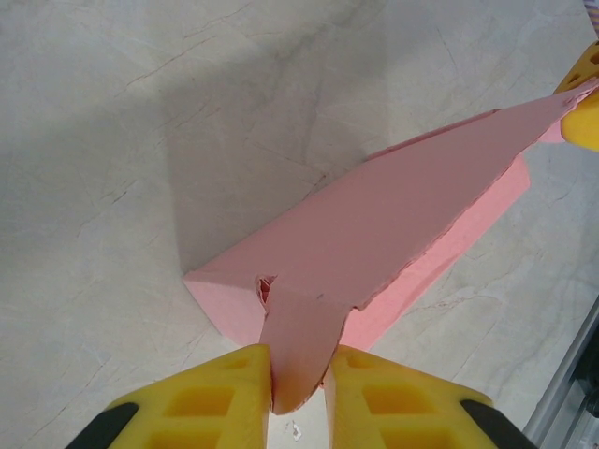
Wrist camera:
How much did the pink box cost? Can't tell from a photo.
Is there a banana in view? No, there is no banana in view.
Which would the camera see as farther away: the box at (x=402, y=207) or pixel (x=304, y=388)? the box at (x=402, y=207)
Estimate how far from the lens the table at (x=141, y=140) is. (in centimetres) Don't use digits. twenty centimetres
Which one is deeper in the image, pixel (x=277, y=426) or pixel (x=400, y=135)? pixel (x=400, y=135)
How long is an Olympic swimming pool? An Olympic swimming pool is 50 metres long.
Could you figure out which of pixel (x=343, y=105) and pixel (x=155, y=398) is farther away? pixel (x=343, y=105)
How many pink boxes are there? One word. One
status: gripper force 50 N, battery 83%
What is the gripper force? The gripper force is 50 N.
